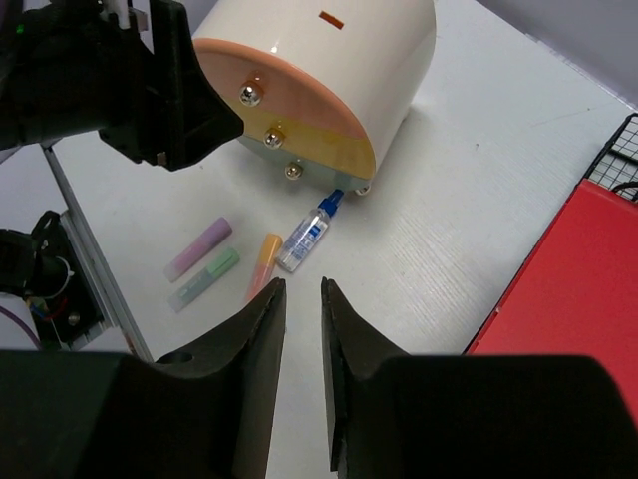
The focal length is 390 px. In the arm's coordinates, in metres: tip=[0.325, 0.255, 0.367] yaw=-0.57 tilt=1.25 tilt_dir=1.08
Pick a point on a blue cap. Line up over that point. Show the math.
Blue cap: pixel (331, 202)
Where the gripper would land: (379, 356)
Gap right in the picture: about -0.052 m
Gap up in the picture: about 0.197 m
Picture right, in the arm's axes = (cos(yaw), sin(yaw)) = (cos(-0.57), sin(-0.57)) = (0.842, -0.540)
Picture up, in the arm's axes = (-sin(yaw), cos(yaw)) = (0.540, 0.842)
Move = gap right * picture right + gap up * picture up = -0.052 * (0.842, -0.540) + 0.197 * (0.540, 0.842) = (0.063, 0.194) m
Target = tip + move = (0.325, 0.255) + (0.063, 0.194) = (0.388, 0.449) m
Length of the move = sqrt(0.063^2 + 0.194^2) = 0.204 m
Lined up before moving (within 0.02 m)? 0.204 >= 0.02, so no
